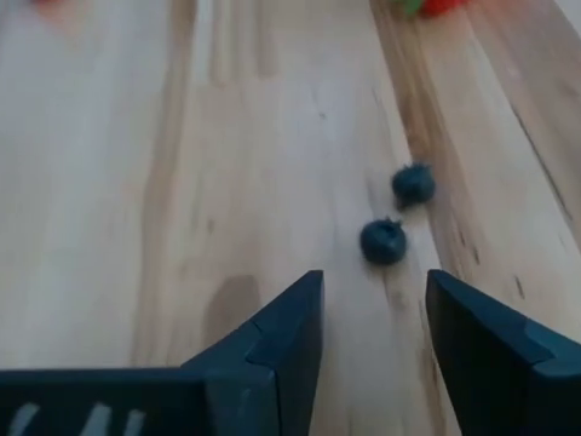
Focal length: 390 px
### Fingertips to the small dark berry at pixel (x=381, y=236), what's the distance?
Roughly 17 mm.

